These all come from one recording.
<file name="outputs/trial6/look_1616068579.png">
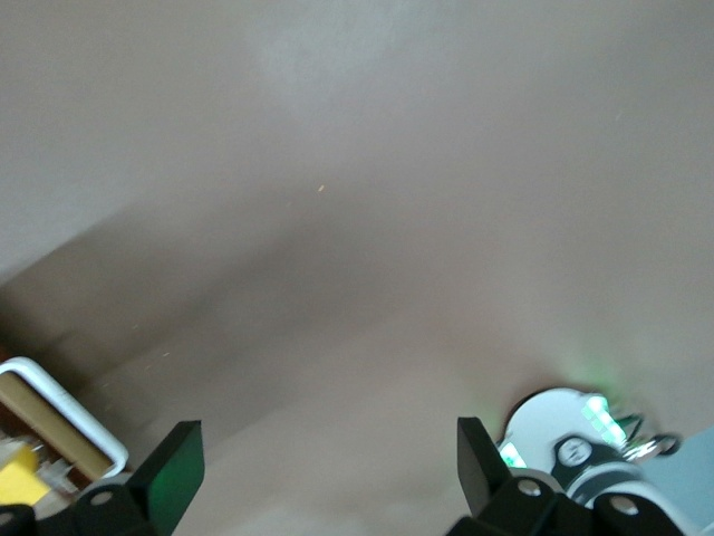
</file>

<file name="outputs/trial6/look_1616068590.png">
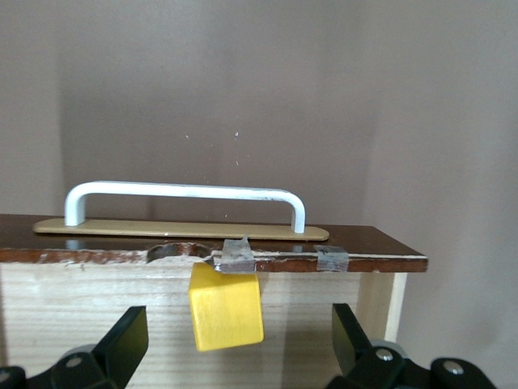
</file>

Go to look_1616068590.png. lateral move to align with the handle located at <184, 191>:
Left: 41mm
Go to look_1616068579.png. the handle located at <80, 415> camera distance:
449mm
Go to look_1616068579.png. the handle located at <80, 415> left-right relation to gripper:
Left
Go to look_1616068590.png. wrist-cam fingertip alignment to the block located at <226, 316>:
Left: 13mm / down: 30mm
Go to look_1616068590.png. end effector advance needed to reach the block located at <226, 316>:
51mm
